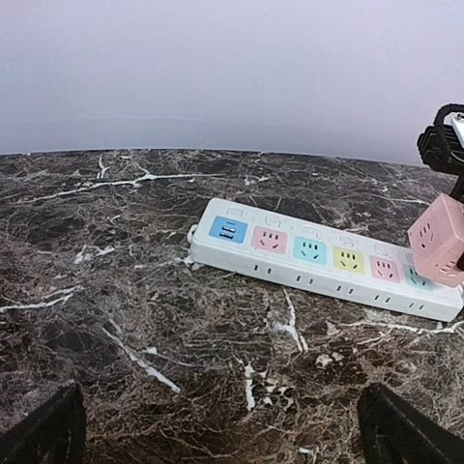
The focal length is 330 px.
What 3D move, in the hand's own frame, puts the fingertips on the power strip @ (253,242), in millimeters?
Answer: 30 millimeters to the right, 50 millimeters down, 226 millimeters forward.
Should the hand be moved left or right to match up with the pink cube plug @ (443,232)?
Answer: Right.
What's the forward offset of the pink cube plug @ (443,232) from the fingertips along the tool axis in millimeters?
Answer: Approximately 165 millimeters.
